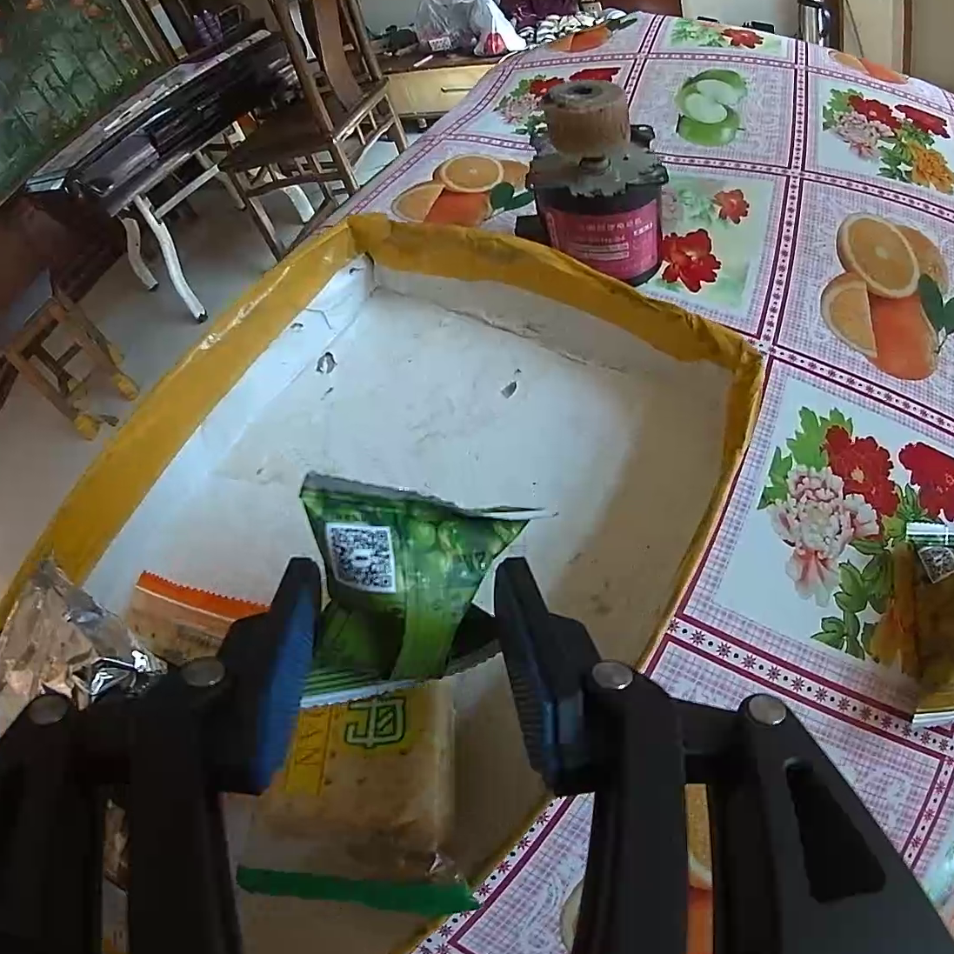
- width of the QR code at 363,551, in inches?
- Just about 0.5 in.
- distance camera the green snack packet at 407,563
[inches]
- Looks like 4.3 in.
- Distance from the green snack packet at 407,563 to the QR code at 363,551, in inches?
- 0.4 in or so.
